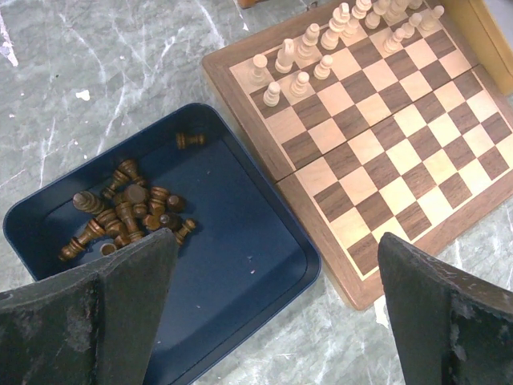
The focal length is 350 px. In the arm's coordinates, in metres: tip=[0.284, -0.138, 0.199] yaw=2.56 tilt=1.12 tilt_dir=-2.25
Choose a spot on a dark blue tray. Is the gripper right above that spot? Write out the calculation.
Dark blue tray: pixel (249, 264)
Where the gripper would land: (244, 256)
Error right in the image: about 0.006 m
Error up in the image: about -0.007 m
Image right, in the arm's axes = (cos(yaw), sin(yaw)) = (cos(2.56), sin(2.56)) = (-0.836, 0.549)
Image up, in the arm's axes = (-sin(yaw), cos(yaw)) = (-0.549, -0.836)
Move = error right * image right + error up * image up = 0.006 * (-0.836, 0.549) + (-0.007) * (-0.549, -0.836) = (-0.001, 0.009) m
New position = tip + move = (0.284, -0.138) + (-0.001, 0.009) = (0.283, -0.129) m
Length of the move = sqrt((-0.001)^2 + 0.009^2) = 0.009 m
Lined up (within 0.02 m)? 0.009 < 0.02, so yes
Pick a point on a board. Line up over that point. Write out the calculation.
Board: pixel (397, 151)
Where the gripper would land: (244, 256)
Error right in the image: about 0.152 m
Error up in the image: about 0.109 m
Image right, in the arm's axes = (cos(yaw), sin(yaw)) = (cos(2.56), sin(2.56)) = (-0.836, 0.549)
Image up, in the arm's axes = (-sin(yaw), cos(yaw)) = (-0.549, -0.836)
Move = error right * image right + error up * image up = 0.152 * (-0.836, 0.549) + 0.109 * (-0.549, -0.836) = (-0.187, -0.008) m
New position = tip + move = (0.284, -0.138) + (-0.187, -0.008) = (0.097, -0.146) m
Length of the move = sqrt((-0.187)^2 + (-0.008)^2) = 0.187 m
Already lined up (within 0.02 m)? 0.187 >= 0.02, so no
